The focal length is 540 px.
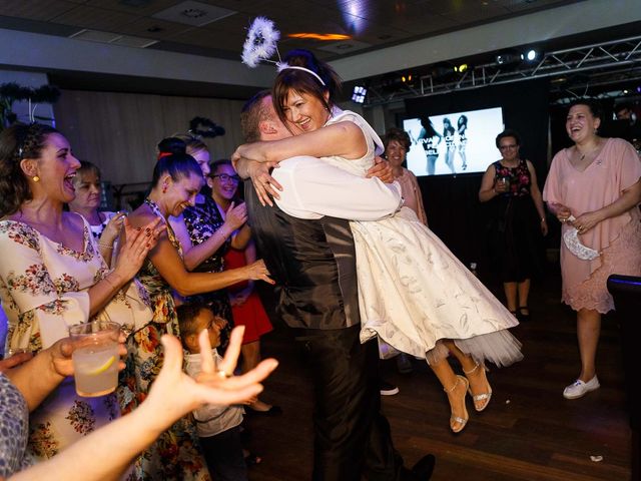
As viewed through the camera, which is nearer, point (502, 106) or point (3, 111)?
point (3, 111)

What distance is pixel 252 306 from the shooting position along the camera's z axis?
337cm

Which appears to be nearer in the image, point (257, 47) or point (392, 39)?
point (257, 47)

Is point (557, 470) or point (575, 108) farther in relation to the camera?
point (575, 108)

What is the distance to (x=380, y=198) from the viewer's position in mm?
1637

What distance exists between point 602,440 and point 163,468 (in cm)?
214

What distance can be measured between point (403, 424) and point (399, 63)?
7.74 meters

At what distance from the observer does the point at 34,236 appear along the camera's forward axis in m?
1.79

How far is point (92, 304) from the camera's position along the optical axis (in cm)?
184

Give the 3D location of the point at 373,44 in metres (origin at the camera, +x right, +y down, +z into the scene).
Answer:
(0.91, -3.39, 9.30)

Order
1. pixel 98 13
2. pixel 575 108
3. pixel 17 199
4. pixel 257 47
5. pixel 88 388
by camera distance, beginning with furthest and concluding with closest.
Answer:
1. pixel 98 13
2. pixel 575 108
3. pixel 257 47
4. pixel 17 199
5. pixel 88 388

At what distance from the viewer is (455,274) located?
172 centimetres

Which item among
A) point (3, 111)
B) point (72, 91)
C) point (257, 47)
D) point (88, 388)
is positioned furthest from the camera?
point (72, 91)

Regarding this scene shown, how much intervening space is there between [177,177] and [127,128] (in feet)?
25.9

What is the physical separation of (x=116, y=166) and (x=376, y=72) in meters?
4.95

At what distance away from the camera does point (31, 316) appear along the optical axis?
68.0 inches

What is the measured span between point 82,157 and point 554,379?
7928 mm

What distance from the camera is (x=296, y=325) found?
1.80 m

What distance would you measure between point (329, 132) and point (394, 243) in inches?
15.8

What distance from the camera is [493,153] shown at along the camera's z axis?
8.89 m

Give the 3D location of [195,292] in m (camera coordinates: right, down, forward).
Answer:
(-0.52, 0.21, 2.22)

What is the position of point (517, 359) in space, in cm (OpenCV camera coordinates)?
(70, 42, 191)

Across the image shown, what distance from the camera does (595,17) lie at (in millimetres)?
7512
